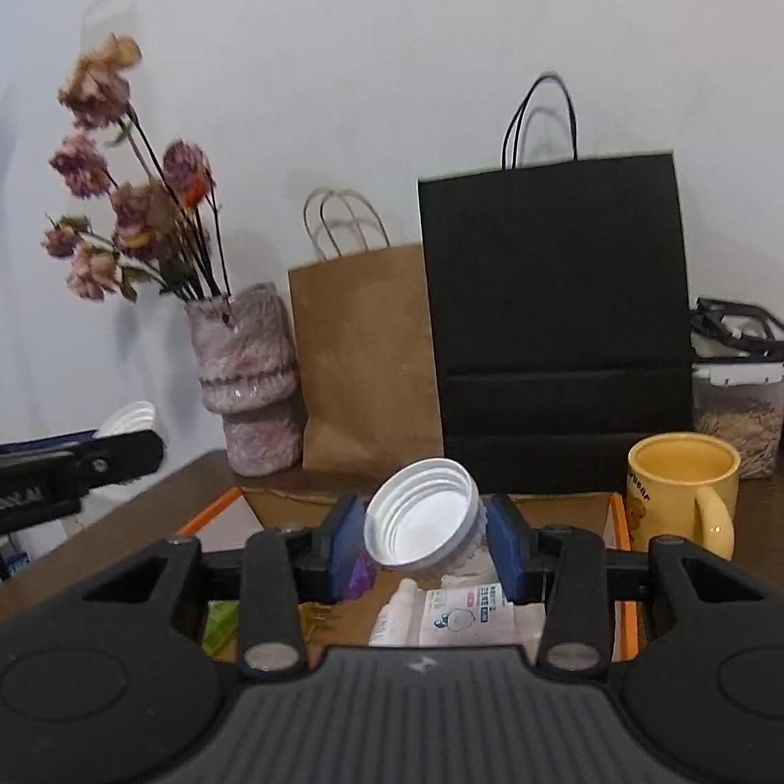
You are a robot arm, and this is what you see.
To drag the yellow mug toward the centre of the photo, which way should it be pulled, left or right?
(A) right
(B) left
(B)
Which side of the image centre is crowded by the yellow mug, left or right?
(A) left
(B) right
(B)
